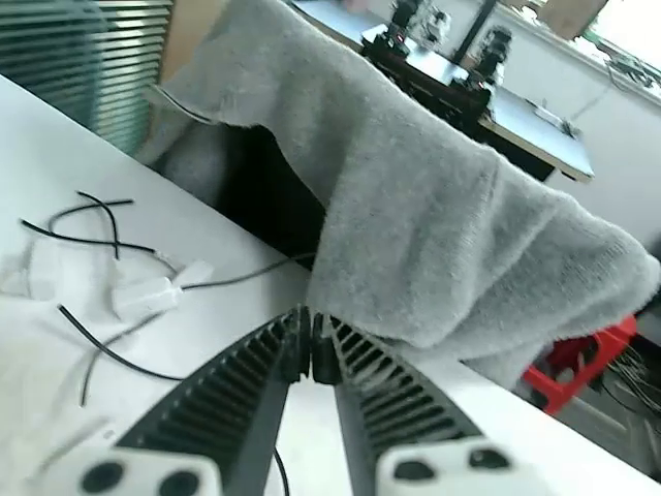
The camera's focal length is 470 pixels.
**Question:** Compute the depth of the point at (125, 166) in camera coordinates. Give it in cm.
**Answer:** 56.5

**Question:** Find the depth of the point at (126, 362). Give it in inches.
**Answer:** 15.2

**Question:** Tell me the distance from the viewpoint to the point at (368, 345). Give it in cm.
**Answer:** 11.4

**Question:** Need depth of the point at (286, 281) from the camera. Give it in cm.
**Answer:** 52.8

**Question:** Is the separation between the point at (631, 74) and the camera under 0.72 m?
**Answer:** No

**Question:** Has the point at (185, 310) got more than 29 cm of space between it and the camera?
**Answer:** Yes

